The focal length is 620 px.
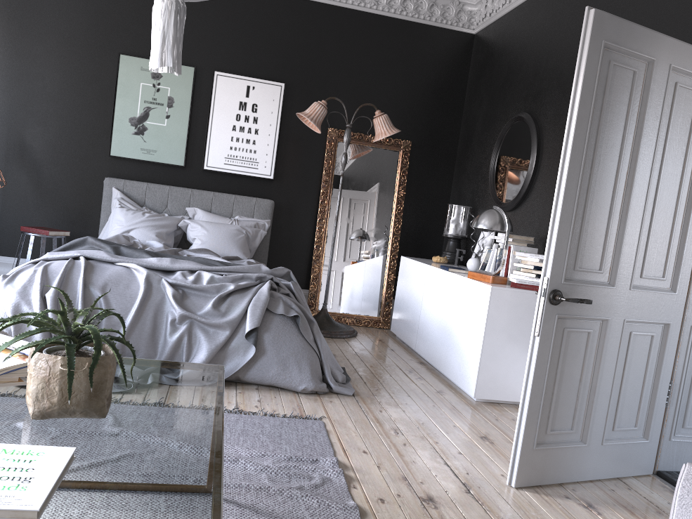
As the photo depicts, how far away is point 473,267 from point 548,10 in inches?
93.8

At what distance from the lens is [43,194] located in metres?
6.60

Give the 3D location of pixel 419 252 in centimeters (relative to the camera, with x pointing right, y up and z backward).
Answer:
(88, 8, -744)

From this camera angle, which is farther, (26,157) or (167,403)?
(26,157)

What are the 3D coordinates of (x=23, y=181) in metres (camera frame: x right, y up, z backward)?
(-3.37, 0.81, -6.55)

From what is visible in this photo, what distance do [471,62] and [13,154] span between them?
16.8ft

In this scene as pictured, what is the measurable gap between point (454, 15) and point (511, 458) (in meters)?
5.56

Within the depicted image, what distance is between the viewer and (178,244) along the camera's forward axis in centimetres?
673

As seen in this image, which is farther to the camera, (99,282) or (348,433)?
(99,282)

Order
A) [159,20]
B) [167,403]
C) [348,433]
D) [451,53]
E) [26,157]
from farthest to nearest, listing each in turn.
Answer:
[451,53] > [26,157] > [348,433] > [159,20] > [167,403]

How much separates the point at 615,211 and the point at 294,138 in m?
4.45

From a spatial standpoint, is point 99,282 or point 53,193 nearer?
point 99,282

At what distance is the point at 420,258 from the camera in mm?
7443

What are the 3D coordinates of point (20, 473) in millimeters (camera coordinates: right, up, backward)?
(-689, -454, -1313)

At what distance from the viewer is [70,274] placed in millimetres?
4238

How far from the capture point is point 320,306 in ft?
23.2

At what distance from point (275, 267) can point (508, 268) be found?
119 inches

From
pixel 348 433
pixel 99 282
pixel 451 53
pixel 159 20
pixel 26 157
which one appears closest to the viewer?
pixel 159 20

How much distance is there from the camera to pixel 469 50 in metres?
7.31

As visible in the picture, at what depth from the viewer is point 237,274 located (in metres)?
4.68

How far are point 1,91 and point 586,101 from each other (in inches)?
232

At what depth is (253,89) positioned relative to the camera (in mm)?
6850

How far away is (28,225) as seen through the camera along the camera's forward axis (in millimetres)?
6604
